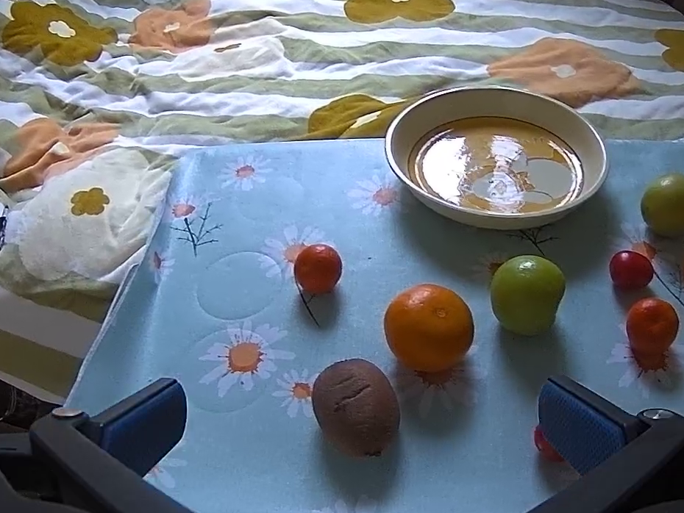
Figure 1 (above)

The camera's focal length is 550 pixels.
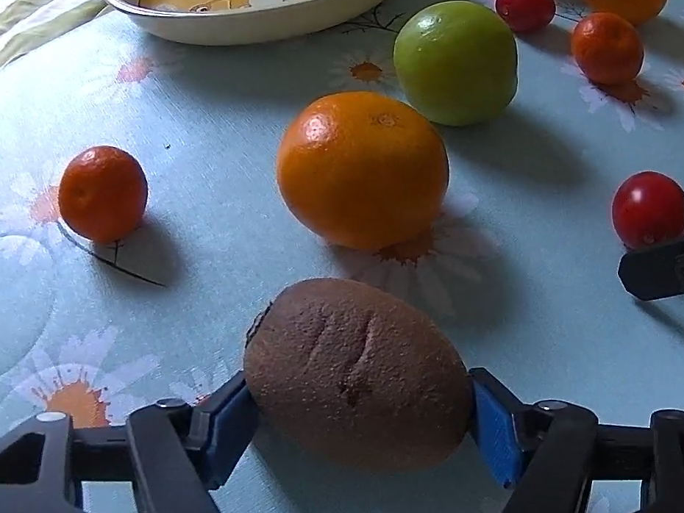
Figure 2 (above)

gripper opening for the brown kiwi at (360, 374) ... 61 millimetres
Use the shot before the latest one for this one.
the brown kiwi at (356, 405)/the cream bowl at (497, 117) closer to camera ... the brown kiwi
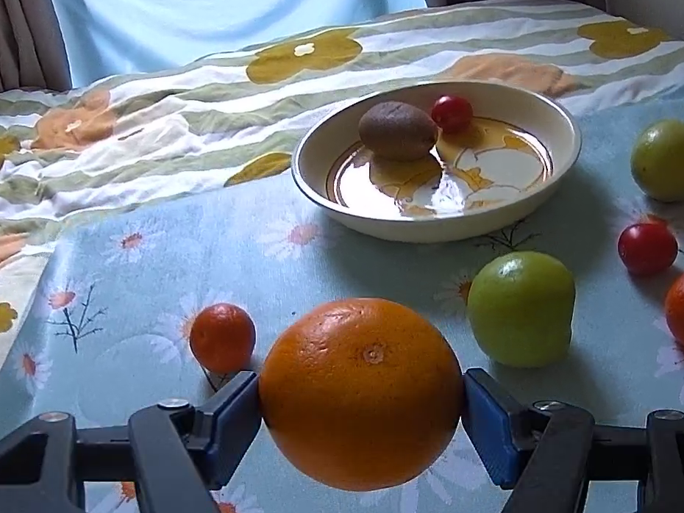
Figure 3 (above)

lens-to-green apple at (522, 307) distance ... 230 millimetres
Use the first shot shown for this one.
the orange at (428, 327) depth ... 334 millimetres
